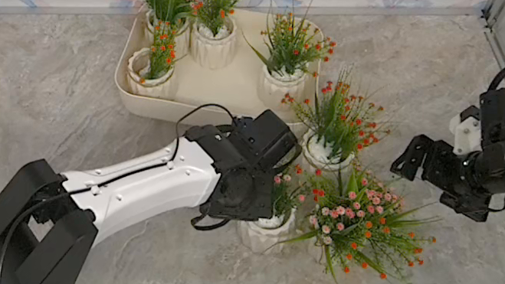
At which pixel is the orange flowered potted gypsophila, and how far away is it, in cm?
(155, 62), 102.9 cm
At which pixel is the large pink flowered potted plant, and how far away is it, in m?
(360, 223), 0.763 m
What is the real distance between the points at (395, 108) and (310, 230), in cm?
40.2
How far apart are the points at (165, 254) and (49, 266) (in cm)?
46.1
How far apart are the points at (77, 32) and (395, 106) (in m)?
0.653
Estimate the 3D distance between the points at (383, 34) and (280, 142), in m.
0.592
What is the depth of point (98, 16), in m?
1.228
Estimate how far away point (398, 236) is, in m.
0.783
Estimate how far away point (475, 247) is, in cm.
91.0
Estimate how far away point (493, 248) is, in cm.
90.9
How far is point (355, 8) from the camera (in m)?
1.270
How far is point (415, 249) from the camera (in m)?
0.760
